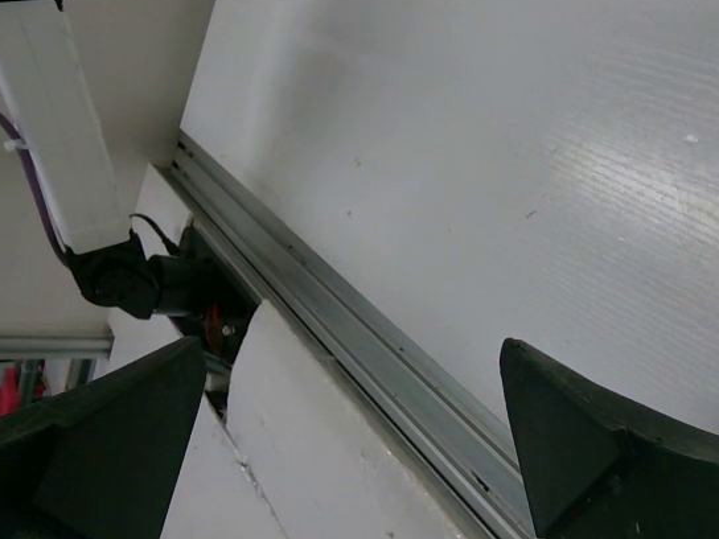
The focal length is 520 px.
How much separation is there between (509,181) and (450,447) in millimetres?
167

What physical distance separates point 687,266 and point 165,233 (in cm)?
61.5

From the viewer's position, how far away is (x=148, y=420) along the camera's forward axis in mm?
113

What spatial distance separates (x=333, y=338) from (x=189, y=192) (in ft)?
1.210

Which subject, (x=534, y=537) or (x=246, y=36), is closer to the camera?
(x=534, y=537)

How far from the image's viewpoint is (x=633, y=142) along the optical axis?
0.249 metres

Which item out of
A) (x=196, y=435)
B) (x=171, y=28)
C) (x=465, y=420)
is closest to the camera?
(x=465, y=420)

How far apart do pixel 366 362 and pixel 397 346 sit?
1.43 inches

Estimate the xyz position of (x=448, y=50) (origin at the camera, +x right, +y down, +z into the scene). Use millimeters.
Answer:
(60, -146, 348)

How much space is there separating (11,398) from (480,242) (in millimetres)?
1425

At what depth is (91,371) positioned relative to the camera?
0.911 metres

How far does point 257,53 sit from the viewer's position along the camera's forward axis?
0.561m

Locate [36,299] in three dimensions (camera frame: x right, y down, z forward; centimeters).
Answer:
(-46.8, 4.3, 75.4)

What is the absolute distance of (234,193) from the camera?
58.1 centimetres

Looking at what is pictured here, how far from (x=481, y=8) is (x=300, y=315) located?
0.905ft

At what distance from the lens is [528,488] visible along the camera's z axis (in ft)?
0.396

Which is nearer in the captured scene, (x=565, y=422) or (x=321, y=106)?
(x=565, y=422)

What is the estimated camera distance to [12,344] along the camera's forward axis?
0.743 metres

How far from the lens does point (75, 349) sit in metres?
0.799

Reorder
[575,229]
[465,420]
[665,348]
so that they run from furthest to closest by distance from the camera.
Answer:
[465,420] > [575,229] > [665,348]

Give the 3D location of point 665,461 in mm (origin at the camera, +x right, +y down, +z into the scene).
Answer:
(39, 25, 64)

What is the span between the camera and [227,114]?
1.965ft

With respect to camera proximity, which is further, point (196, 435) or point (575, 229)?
point (196, 435)
